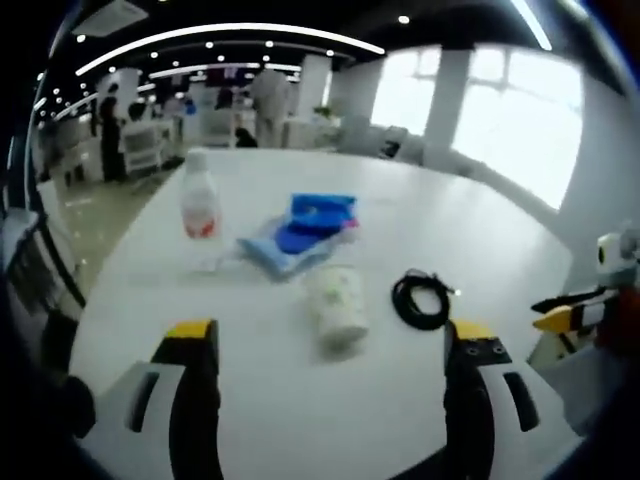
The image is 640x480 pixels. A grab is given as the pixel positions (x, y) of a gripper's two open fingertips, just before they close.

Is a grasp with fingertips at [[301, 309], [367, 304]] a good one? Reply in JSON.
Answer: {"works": true}

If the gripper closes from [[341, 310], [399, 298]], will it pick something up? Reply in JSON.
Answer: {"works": false, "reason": "finger_hits_object"}

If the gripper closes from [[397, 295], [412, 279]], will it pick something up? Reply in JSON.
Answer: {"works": false, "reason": "too_narrow"}

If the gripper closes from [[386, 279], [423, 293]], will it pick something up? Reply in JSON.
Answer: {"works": false, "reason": "slips"}

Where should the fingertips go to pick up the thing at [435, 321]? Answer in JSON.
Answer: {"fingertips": [[392, 278], [416, 294]]}

